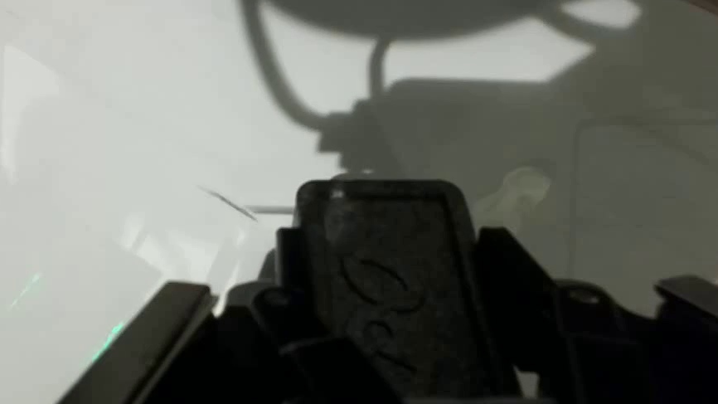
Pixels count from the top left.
Prompt: The black block at (399, 296) and the surface at (216, 99): distance, in centimetres? Round it.
Response: 36

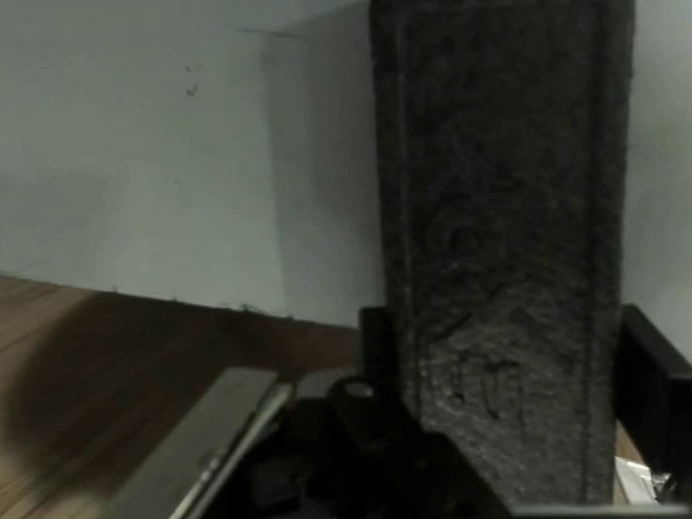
Prompt: The long dark grey felt-like block at (501, 151) and the white board-like tabletop at (147, 151): distance, in centimetres? Round it.
Response: 9

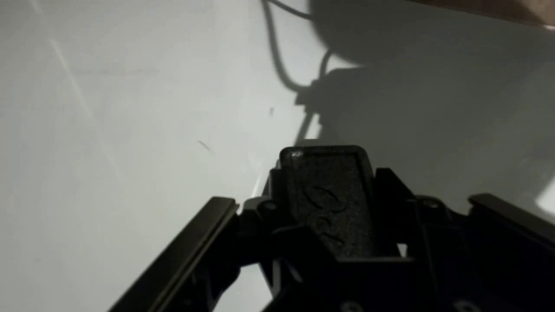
Prompt: The surface at (73, 55) and the whiteboard eraser at (334, 166): distance, in centimetres? Round it.
Response: 29

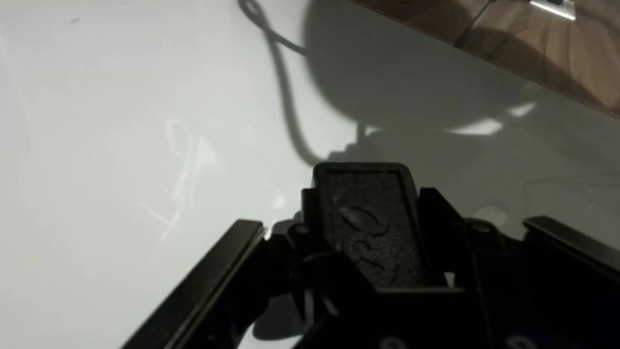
Prompt: The dark block at (371, 233) and the surface at (376, 193): distance, in centimetres? Round it.
Response: 2

